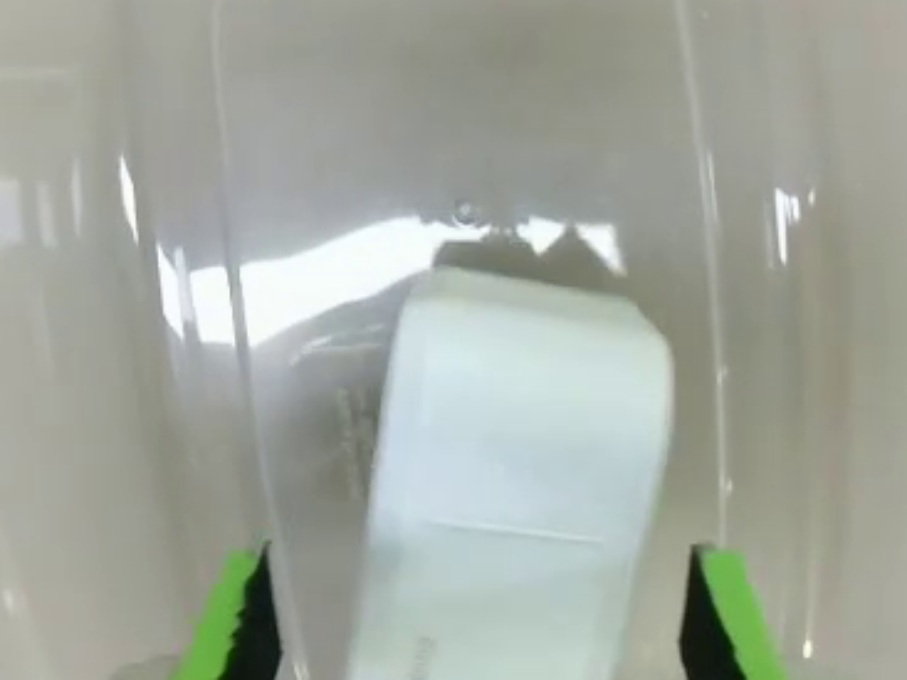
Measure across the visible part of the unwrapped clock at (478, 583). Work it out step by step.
Real span ≈ 4.8 cm
Edges: (363, 565), (629, 607)
Span in the image = √((629 - 363)² + (607 - 565)²) = 269 px
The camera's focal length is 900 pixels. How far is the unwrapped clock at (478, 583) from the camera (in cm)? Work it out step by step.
Depth = focal length × real span / span in the image = 900 × 4.8 / 269 = 16.1 cm
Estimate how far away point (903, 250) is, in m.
0.20
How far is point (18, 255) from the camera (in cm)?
22.2
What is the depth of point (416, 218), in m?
0.21
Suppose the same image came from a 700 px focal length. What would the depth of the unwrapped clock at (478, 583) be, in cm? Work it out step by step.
Depth = focal length × real span / span in the image = 700 × 4.8 / 269 = 12.5 cm
